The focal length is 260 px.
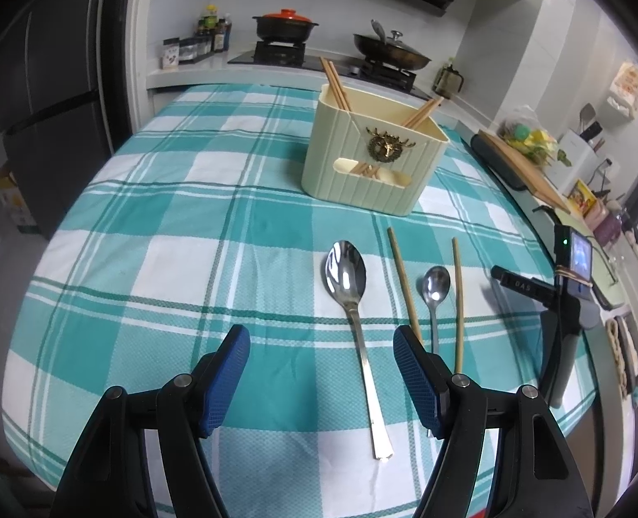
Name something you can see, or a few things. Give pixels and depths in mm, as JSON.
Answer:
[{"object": "big spoon", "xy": [355, 316], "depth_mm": 221}, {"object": "worktop", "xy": [156, 245], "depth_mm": 226}]

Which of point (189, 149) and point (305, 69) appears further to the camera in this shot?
point (305, 69)

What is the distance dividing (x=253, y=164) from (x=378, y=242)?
20.5 cm

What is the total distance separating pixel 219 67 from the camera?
1.807 feet

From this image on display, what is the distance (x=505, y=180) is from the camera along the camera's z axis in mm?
497

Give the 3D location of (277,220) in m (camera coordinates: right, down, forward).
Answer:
(-0.046, -0.042, 0.280)

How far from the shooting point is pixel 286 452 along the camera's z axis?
0.142 metres

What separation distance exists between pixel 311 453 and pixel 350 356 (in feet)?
0.286

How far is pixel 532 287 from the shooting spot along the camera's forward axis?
0.713 feet

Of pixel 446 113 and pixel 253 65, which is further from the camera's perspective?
pixel 446 113

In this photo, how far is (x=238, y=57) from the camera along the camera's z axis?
26.07 inches

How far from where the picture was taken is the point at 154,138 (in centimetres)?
35.2

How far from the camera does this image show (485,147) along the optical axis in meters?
0.559

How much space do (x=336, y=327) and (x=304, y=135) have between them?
358mm

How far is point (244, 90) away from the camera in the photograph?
1.813 feet

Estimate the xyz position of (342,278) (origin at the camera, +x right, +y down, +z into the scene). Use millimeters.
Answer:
(21, 17, 229)

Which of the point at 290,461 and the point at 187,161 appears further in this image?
the point at 187,161

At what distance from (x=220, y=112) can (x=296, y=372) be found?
1.678 ft
